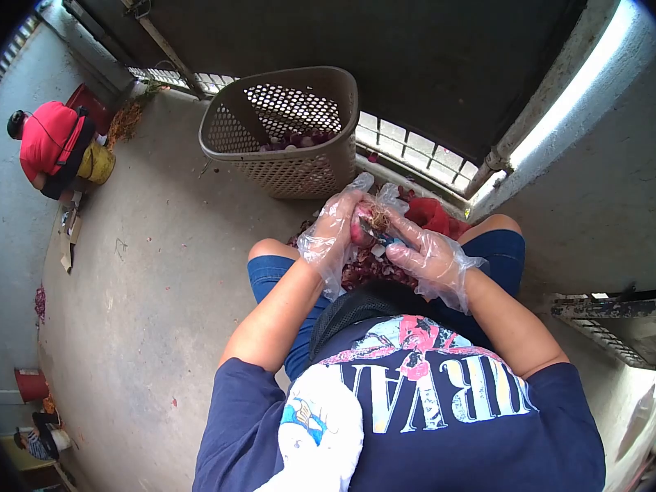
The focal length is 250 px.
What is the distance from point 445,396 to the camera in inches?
6.79

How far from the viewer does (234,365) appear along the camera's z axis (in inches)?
10.62

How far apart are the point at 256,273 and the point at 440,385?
0.409 meters

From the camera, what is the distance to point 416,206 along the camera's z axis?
2.509ft

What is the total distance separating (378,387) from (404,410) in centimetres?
3.4

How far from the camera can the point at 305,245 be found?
0.953ft

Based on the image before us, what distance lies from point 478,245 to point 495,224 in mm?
52

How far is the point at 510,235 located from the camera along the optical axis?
360 mm

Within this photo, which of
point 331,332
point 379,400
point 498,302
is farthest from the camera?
point 331,332

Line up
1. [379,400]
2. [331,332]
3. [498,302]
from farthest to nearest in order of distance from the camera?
[331,332], [498,302], [379,400]

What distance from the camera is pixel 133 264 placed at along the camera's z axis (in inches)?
41.00

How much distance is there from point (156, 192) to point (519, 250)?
4.865ft

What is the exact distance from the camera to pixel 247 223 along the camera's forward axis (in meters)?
0.955

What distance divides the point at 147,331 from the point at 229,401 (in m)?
1.118

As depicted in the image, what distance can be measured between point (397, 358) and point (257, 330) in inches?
6.64

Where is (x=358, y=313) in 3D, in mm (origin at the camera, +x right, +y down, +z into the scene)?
(49, 108, 391)

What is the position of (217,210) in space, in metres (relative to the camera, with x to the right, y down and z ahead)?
(-0.475, -0.153, 1.007)

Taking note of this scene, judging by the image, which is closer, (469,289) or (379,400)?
(379,400)

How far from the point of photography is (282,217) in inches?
36.58

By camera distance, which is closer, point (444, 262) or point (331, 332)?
point (444, 262)

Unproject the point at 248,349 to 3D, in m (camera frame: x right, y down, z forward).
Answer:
(-0.099, 0.128, 0.284)

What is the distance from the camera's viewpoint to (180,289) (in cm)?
96.7

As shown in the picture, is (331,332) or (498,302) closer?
(498,302)
